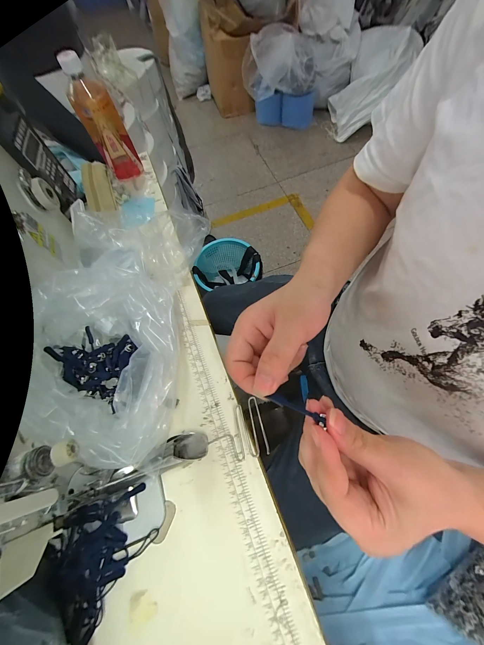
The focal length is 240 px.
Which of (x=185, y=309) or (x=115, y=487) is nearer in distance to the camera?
(x=115, y=487)

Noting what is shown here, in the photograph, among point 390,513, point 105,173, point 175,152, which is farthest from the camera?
point 175,152

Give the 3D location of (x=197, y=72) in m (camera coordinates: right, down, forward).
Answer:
(-0.285, -1.616, 1.545)

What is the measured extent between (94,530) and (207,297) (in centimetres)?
45.2

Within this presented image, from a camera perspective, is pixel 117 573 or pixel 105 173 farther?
pixel 105 173

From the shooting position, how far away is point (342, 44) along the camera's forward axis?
1.38 meters

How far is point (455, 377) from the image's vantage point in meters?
0.21

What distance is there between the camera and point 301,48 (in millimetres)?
1227

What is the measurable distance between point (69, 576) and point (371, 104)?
208.7 cm

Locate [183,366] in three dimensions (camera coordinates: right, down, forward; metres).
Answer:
(-0.087, 0.065, 0.354)

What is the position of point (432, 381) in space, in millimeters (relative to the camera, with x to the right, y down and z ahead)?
(186, 58, 233)

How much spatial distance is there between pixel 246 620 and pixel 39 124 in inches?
33.51

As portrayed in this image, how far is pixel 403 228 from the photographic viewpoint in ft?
0.74

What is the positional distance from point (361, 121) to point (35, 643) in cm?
205.7

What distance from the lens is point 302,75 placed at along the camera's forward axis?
131.4 cm

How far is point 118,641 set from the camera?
0.24m

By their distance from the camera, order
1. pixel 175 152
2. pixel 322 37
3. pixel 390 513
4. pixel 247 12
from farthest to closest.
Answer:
1. pixel 322 37
2. pixel 247 12
3. pixel 175 152
4. pixel 390 513

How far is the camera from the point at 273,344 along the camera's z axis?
7.69 inches

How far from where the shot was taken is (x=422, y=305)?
0.746 ft

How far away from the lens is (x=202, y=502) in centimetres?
28.5

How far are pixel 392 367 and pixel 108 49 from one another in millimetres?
1121

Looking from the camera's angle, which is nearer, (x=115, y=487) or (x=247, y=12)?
(x=115, y=487)

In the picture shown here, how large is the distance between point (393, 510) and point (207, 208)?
4.821ft
